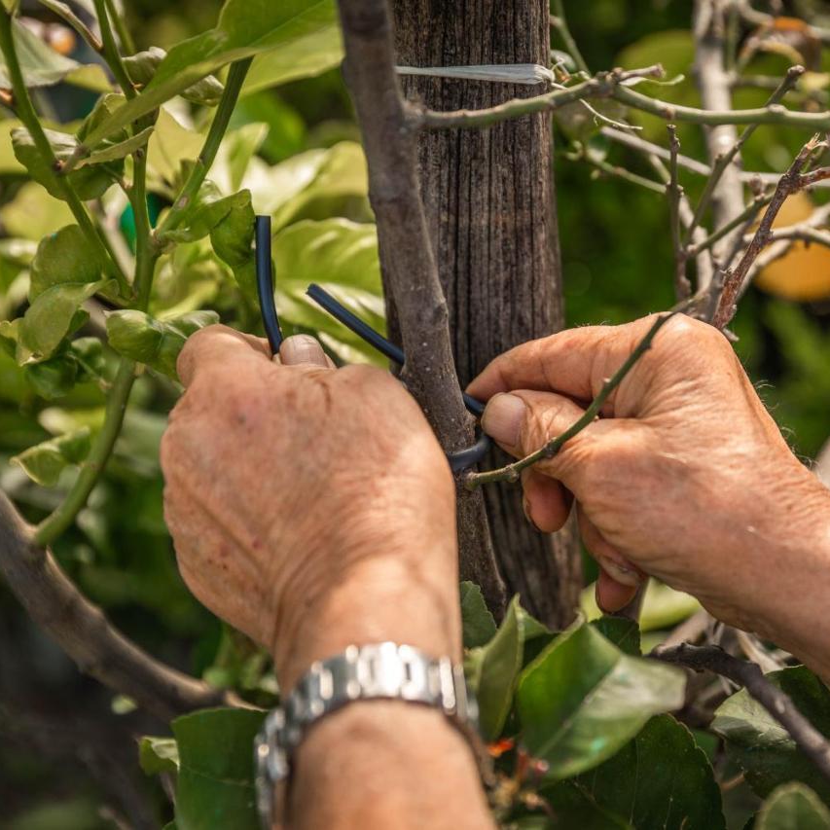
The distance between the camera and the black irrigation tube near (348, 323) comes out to 58.5 cm.
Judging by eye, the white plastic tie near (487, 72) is 56.0 cm from the camera.
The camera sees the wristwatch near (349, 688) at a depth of 45.4 cm.
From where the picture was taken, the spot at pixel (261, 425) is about 50.8 cm away.
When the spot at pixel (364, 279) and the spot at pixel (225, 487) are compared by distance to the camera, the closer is the spot at pixel (225, 487).
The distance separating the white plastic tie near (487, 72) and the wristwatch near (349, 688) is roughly 22.1 cm.
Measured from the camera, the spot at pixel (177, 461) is 51.5 cm away.
